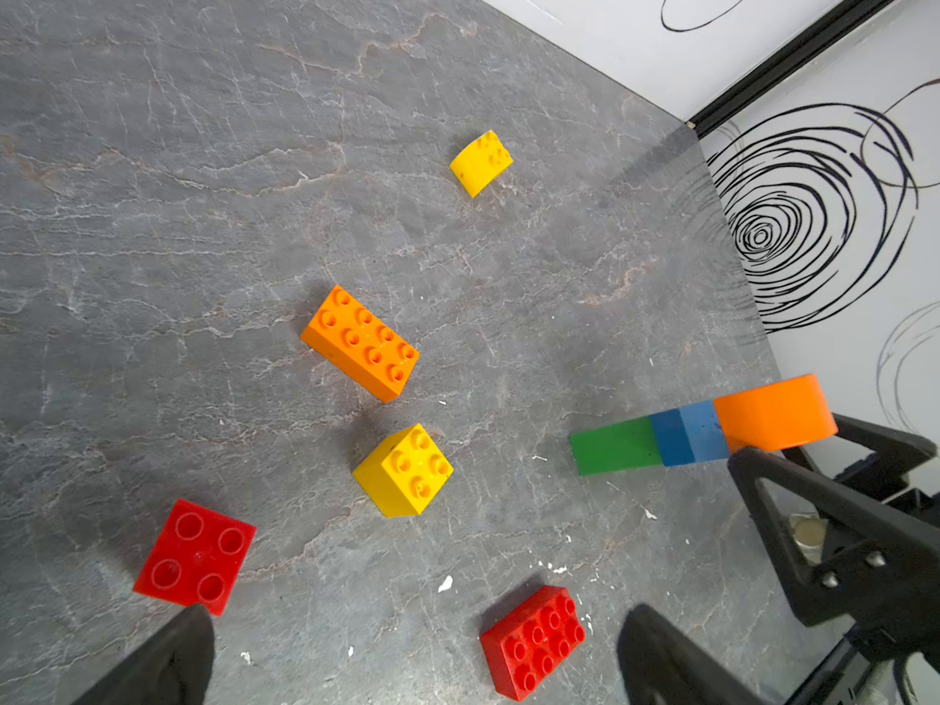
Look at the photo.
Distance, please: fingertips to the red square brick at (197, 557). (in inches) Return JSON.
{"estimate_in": 4}
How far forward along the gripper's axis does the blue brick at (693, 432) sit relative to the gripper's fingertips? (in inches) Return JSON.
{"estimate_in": 6}
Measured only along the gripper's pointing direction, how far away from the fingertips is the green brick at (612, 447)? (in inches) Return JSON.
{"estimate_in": 7}
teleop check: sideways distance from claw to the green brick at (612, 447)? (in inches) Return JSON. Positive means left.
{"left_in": -5}
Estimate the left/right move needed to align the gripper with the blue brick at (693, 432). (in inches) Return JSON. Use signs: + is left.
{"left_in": -6}
